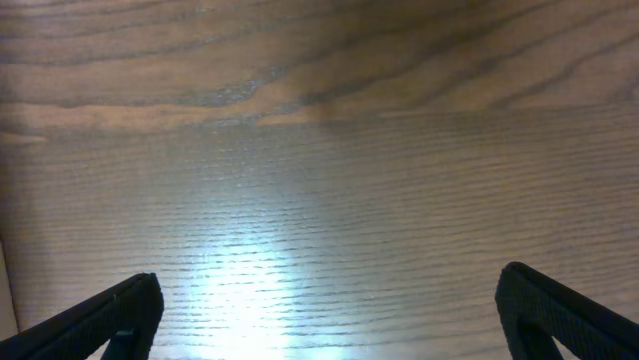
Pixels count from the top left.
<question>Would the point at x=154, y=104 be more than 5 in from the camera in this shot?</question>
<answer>yes</answer>
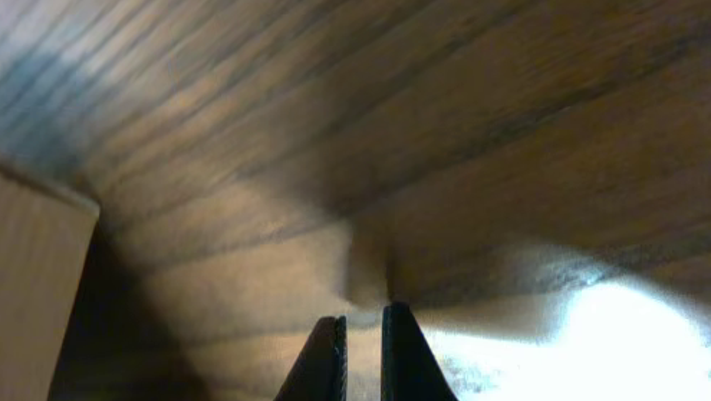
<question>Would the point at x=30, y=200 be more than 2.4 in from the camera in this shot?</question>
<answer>yes</answer>
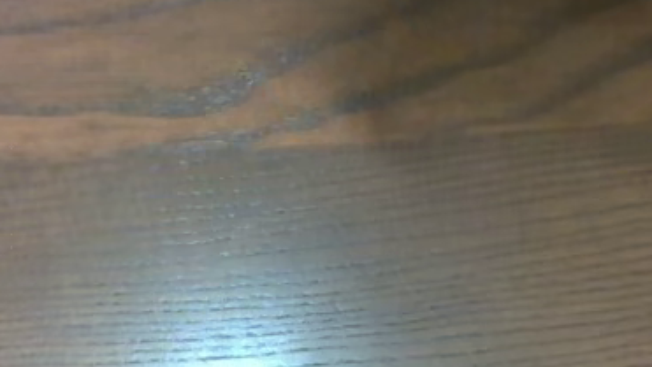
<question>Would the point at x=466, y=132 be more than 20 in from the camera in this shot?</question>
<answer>no</answer>
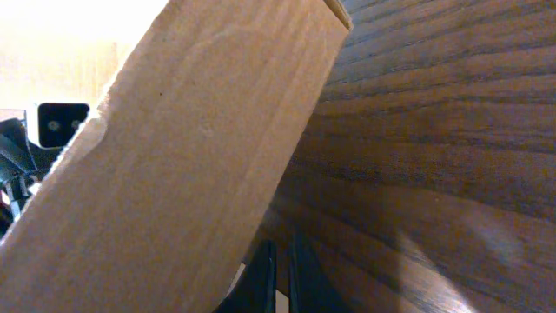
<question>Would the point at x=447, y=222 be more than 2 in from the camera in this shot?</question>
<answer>yes</answer>
